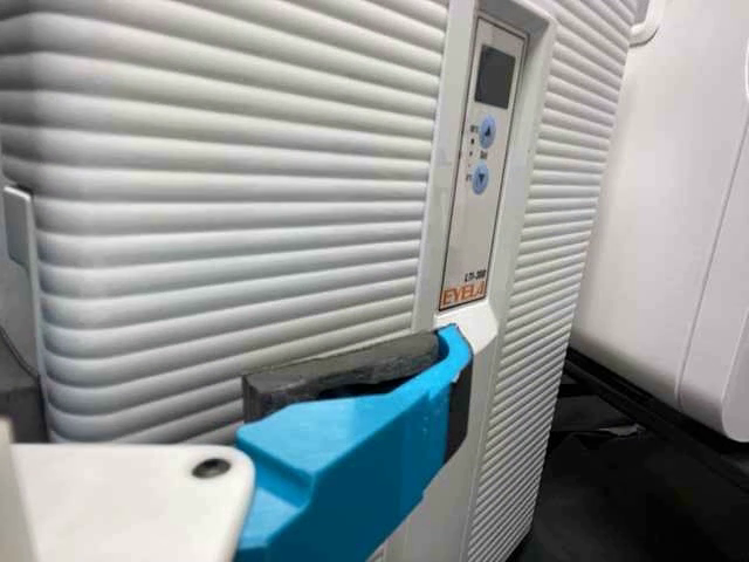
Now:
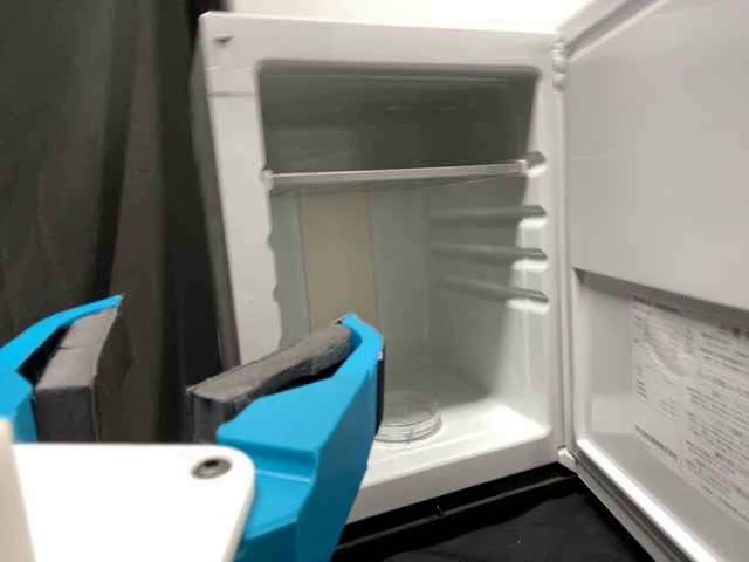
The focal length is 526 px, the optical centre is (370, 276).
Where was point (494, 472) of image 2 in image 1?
out of view
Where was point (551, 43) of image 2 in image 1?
out of view
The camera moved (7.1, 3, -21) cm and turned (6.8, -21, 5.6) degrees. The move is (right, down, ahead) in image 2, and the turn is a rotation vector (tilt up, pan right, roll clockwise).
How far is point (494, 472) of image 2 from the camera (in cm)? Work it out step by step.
Match in image 1: out of view, so can't triangulate
Depth by eye: about 44.6 cm
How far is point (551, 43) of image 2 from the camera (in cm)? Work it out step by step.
Match in image 1: out of view, so can't triangulate
Depth by eye: about 40.8 cm
